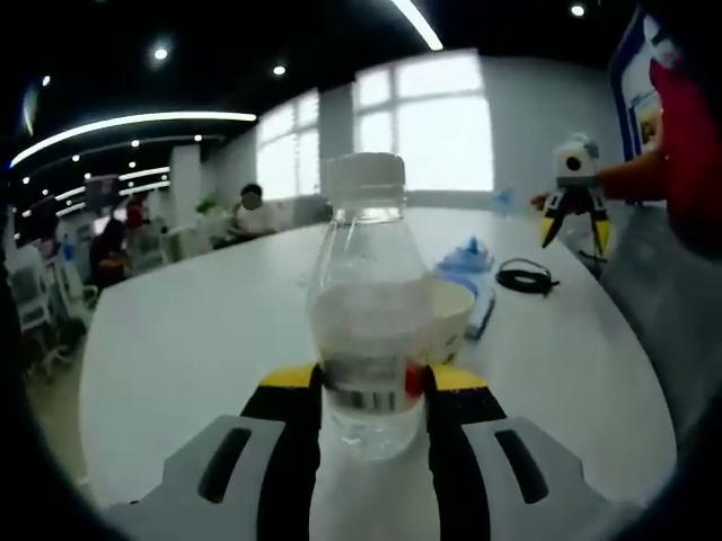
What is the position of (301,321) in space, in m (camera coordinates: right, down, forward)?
(-0.095, 0.079, 0.313)

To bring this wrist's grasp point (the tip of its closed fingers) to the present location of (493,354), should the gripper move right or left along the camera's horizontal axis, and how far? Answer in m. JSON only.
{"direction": "right", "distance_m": 0.135}

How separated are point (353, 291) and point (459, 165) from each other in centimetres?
267.2

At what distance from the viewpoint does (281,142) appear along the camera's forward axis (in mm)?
3550

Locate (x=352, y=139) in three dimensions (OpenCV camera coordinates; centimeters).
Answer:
(-24.2, -166.2, 287.4)

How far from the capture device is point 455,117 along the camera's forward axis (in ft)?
7.112

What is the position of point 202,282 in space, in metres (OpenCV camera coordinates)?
(-0.409, 0.044, 0.478)

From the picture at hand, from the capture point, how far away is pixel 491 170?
2.152 m

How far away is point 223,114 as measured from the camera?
9.678 ft

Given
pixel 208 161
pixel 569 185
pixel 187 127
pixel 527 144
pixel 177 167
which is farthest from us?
pixel 208 161

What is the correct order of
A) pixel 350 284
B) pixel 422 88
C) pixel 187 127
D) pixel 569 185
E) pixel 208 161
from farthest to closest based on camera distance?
pixel 208 161 → pixel 187 127 → pixel 422 88 → pixel 569 185 → pixel 350 284

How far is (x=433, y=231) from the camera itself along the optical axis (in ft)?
3.102

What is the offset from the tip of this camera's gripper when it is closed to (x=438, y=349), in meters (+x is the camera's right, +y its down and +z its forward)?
(0.052, 0.012, 0.039)

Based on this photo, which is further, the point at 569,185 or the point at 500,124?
the point at 500,124

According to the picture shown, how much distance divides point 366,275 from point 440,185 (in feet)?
8.838

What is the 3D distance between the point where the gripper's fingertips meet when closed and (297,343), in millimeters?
169

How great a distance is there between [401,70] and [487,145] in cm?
147.1

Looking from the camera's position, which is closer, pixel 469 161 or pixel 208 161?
pixel 469 161

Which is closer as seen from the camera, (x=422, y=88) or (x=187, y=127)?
(x=422, y=88)

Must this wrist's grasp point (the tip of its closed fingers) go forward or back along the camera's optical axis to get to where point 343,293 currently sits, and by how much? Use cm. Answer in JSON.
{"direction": "back", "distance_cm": 4.2}

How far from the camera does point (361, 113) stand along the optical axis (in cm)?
272.1

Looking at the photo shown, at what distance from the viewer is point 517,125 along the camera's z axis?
71.61 inches

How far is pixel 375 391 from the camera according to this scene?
0.088 metres

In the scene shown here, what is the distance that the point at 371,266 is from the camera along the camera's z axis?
0.082 m

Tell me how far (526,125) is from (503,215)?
1288 millimetres

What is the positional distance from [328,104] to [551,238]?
3.601m

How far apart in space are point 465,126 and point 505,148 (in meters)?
0.501
